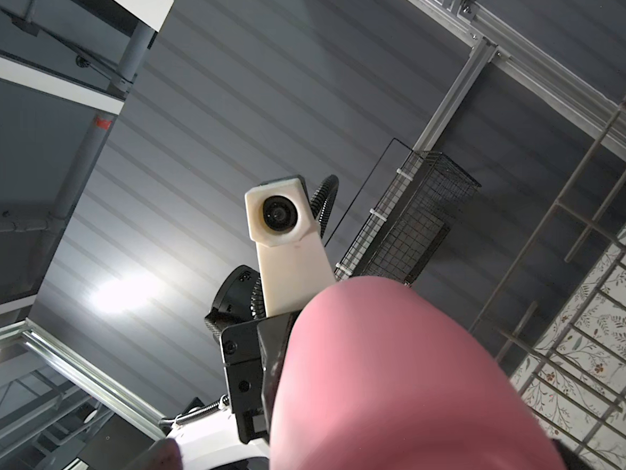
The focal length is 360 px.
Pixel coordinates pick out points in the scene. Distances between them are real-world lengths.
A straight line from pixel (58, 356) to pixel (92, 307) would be 0.128 meters long.
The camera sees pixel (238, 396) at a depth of 0.215 meters.
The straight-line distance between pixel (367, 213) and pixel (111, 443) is 0.815 meters.
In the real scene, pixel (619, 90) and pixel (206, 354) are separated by 0.933 meters, point to point.
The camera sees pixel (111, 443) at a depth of 0.926 meters.
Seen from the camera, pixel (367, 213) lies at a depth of 0.729 meters.
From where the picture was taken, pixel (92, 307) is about 0.873 meters away.
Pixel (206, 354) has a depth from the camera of 0.828 meters.
